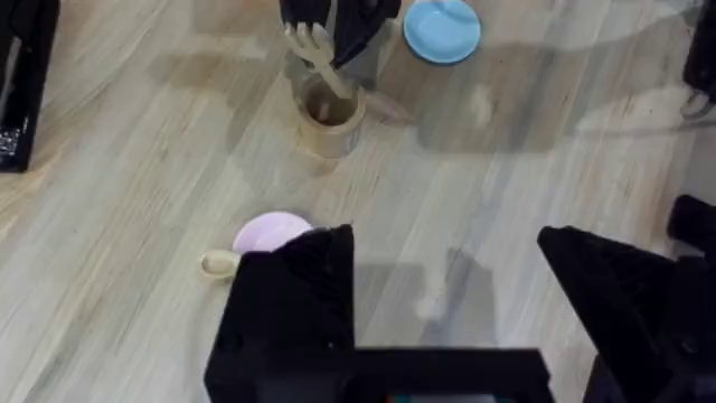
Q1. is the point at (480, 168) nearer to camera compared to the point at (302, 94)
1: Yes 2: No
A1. 2

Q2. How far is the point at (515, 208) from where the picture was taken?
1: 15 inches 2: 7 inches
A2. 1

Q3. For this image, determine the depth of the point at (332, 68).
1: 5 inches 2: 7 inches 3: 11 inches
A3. 3

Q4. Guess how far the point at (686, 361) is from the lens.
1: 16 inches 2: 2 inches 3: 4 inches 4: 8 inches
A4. 3

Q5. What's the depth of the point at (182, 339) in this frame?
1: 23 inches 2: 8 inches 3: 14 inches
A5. 3

